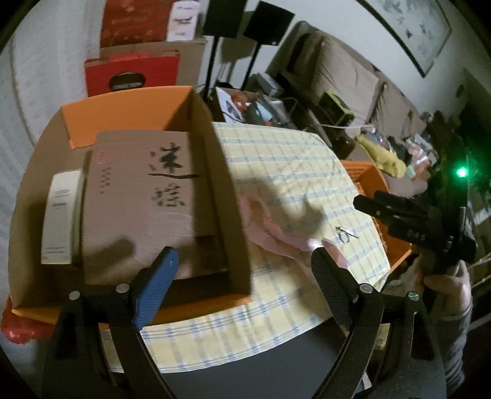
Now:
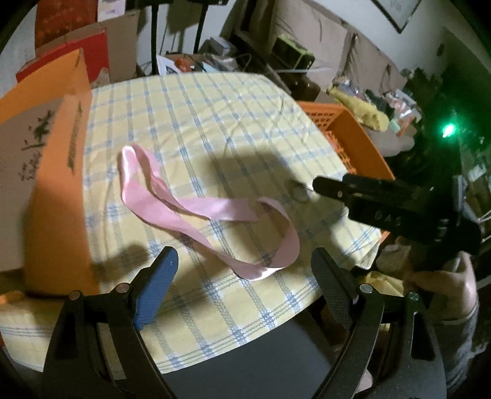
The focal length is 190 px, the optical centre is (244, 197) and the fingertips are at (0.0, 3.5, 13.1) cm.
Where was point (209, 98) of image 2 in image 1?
[287, 157]
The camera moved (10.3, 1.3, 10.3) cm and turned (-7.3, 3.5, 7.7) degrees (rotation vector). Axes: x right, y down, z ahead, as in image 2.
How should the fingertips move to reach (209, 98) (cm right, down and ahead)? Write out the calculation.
Match in image 1: (287, 157)
Lens distortion: too large to triangulate
Estimated depth: about 26.1 cm
Right of the camera: about -5.3 cm
Down from the camera: about -15.3 cm
Offset = (right, down, depth) - fingertips = (-5.3, -15.3, 26.1) - (0.0, 3.5, 13.1) = (-5.3, -18.8, 13.0) cm
Between the fingers? no
